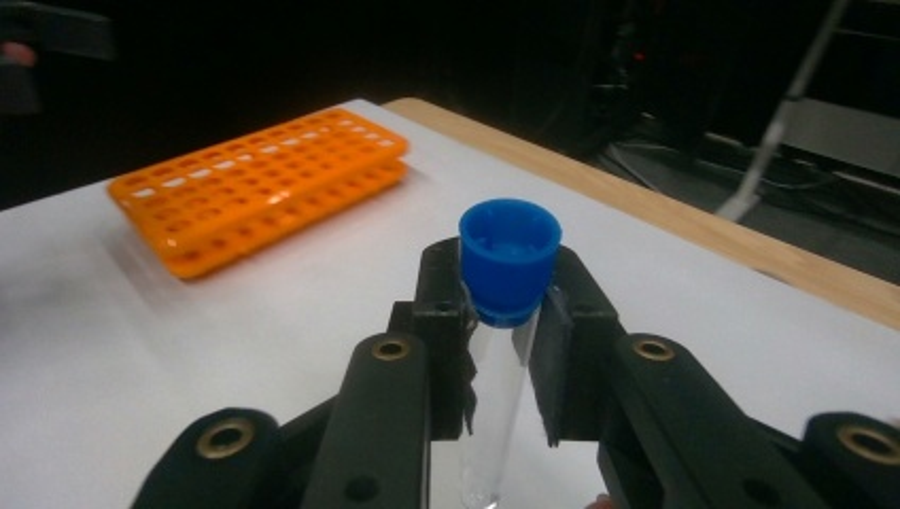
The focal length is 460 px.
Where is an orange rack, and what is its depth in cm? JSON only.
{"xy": [211, 204], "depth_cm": 36.4}
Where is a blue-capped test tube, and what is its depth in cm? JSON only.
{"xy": [510, 232], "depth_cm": 8.1}
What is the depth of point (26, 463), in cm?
25.1
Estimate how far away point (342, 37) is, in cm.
133.7
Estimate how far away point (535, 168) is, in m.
0.554
